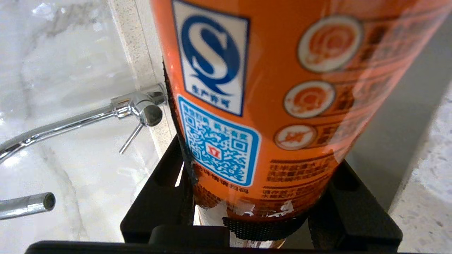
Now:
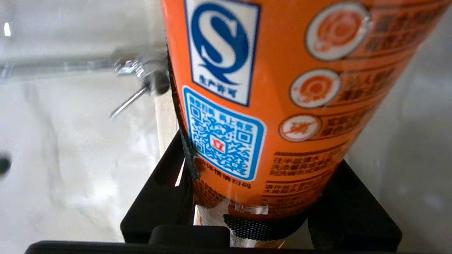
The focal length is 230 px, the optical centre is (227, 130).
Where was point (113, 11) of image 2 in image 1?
[103, 72]
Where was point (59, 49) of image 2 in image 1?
[66, 112]
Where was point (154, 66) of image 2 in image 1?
[145, 103]
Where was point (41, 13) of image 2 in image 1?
[48, 88]
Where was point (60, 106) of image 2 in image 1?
[73, 161]
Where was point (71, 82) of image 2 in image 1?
[79, 137]
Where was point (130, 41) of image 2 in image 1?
[121, 92]
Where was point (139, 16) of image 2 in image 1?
[124, 71]
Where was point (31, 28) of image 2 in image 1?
[42, 101]
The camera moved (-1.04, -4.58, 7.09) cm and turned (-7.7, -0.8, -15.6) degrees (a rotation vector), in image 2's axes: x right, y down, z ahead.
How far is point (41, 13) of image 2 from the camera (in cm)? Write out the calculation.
In image 1: (48, 88)
Lens distortion: small
Corrected for the turn = (48, 88) rotated by (7.7, 0.8, 15.6) degrees = (67, 7)
Shift in x = 67 - 41 = 26 px
Pixels from centre = 67 - 227 = -160 px
Depth = (focal length · move right - pixels from centre · move ahead) / shift = (230 · (-1.04) - (-160) · 7.09) / 26 = (-239.2 - (-1134.4)) / 26 = 895.2 / 26 = 34.4 cm
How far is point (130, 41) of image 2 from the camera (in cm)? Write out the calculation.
In image 1: (121, 92)
Lens distortion: small
Corrected for the turn = (121, 92) rotated by (7.7, 0.8, 15.6) degrees = (139, 32)
Shift in x = 139 - 130 = 9 px, too small to triangulate
Depth by eye ≈ 40.6 cm
